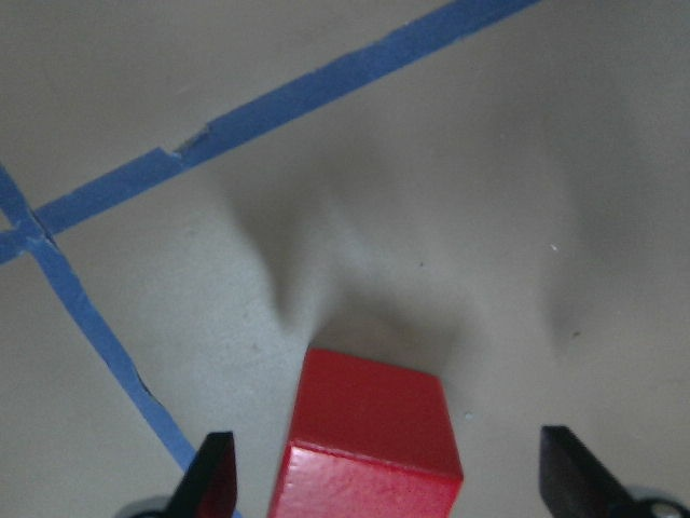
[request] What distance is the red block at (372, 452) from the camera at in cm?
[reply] Approximately 13.9 cm.
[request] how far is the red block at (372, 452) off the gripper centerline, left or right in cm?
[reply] Around 0.5 cm to the left.
